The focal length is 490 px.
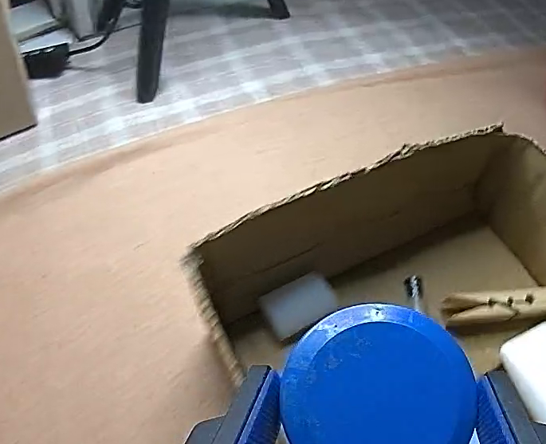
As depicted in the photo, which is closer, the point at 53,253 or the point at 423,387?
the point at 423,387

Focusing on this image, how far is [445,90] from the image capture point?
33.6 cm

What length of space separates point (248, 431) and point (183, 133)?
23.4cm

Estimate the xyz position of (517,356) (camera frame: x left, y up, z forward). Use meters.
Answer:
(-0.107, -0.060, 0.192)

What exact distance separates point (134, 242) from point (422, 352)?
0.182m

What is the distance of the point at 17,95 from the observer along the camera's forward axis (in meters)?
0.296

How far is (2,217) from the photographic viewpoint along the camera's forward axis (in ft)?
0.874

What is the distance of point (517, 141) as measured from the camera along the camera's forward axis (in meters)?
0.217

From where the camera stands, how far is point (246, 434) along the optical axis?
0.097 metres

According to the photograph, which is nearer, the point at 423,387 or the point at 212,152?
the point at 423,387

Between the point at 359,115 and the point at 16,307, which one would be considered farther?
the point at 359,115

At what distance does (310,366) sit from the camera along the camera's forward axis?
0.379 ft

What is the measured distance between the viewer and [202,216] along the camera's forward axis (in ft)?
0.874

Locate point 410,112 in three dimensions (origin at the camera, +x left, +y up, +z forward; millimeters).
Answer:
(-91, 75, 318)

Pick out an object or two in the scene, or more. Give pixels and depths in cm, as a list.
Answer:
- round blue plastic lid (377, 408): 10.9 cm

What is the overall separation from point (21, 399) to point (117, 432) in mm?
54

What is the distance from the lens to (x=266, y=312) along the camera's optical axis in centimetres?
21.6
